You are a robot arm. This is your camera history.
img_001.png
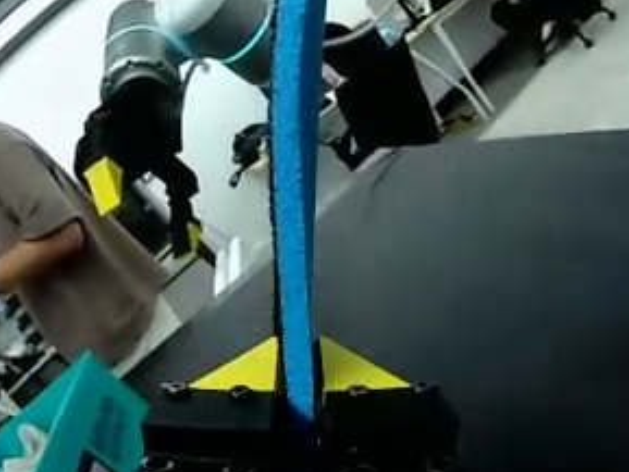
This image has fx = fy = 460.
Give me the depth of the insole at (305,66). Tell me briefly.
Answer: The camera is 0.08 m from the insole at (305,66).
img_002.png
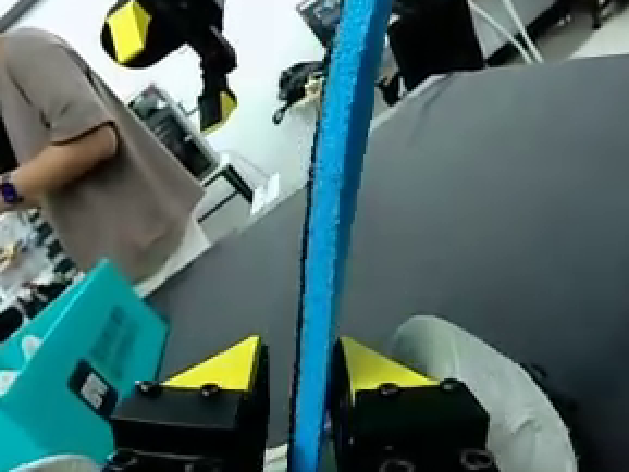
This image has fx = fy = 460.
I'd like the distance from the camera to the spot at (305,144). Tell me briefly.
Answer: Looks like 3.04 m.
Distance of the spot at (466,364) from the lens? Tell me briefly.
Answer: Depth: 0.11 m.
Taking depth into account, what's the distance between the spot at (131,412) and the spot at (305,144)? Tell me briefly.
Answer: Estimated: 3.03 m.
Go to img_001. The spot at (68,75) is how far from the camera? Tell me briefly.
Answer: 2.69 m from the camera.
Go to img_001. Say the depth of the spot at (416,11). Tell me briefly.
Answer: Close to 3.00 m.
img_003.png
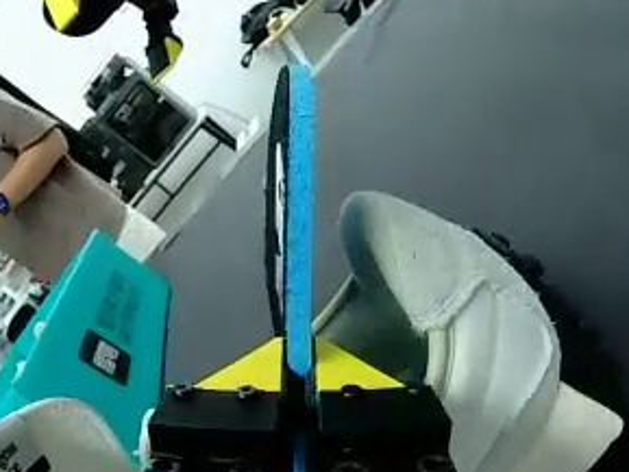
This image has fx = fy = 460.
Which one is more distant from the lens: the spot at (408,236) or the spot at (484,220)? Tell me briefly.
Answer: I'd go with the spot at (484,220).
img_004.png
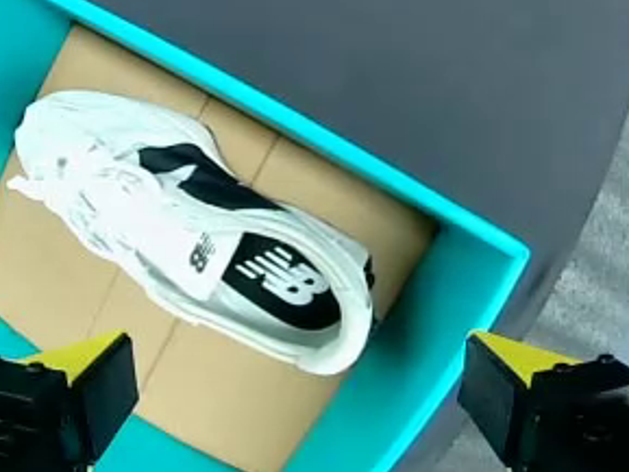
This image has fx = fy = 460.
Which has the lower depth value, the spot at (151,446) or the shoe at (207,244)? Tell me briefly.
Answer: The shoe at (207,244) is nearer the lens.
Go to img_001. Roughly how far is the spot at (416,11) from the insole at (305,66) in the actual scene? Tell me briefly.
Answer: Around 3.41 m.
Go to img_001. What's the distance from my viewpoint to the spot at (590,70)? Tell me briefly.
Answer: 2.24 m.
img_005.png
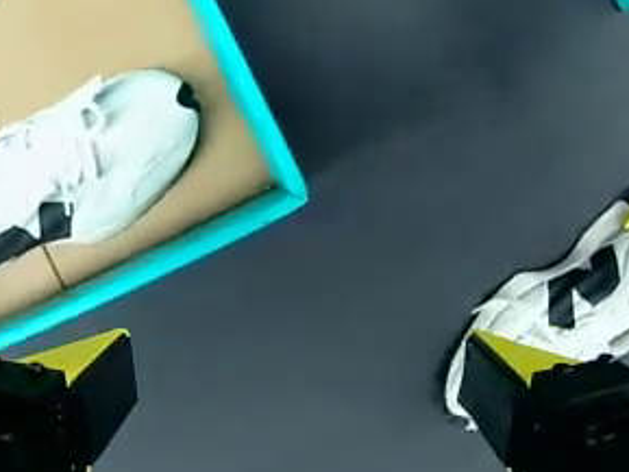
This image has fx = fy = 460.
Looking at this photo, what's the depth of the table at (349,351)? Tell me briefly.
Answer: 0.41 m.
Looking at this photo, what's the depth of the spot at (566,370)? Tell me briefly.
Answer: Close to 0.08 m.
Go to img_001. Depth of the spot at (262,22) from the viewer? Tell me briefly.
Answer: About 0.50 m from the camera.
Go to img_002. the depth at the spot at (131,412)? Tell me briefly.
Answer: Maybe 0.08 m.
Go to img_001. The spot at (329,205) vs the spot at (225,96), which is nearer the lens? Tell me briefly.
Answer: I'd say the spot at (329,205).
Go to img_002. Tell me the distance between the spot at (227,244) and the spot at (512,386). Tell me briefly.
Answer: Estimated: 0.77 m.
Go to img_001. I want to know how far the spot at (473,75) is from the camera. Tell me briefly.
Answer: Estimated at 3.44 m.
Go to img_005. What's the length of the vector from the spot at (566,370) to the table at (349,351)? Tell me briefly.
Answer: I'd say 0.33 m.
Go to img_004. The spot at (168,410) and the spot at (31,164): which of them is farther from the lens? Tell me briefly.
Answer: It would be the spot at (168,410).
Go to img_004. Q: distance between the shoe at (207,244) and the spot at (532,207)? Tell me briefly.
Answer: That's roughly 0.27 m.
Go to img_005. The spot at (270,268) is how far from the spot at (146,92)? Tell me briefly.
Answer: That's roughly 0.18 m.
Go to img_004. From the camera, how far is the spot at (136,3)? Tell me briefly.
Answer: 0.33 m from the camera.
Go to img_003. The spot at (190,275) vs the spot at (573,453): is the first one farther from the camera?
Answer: yes
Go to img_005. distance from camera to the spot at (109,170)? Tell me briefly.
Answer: Around 0.29 m.
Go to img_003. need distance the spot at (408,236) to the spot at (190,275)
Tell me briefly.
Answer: About 0.55 m, straight-line.
